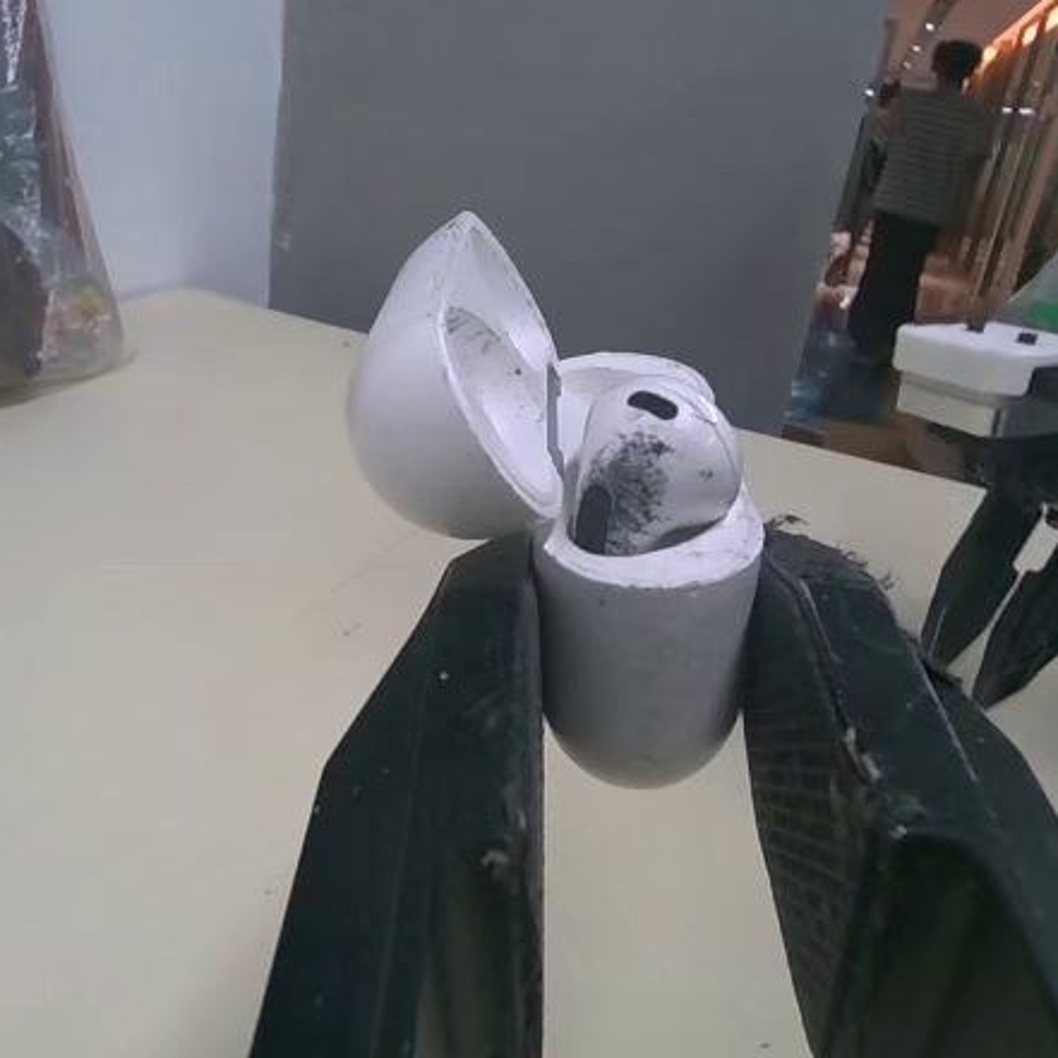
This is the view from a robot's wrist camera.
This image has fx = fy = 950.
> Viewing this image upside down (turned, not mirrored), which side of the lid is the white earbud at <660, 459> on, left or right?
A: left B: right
A: left
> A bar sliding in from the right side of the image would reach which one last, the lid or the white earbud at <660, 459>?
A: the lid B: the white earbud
A: the lid
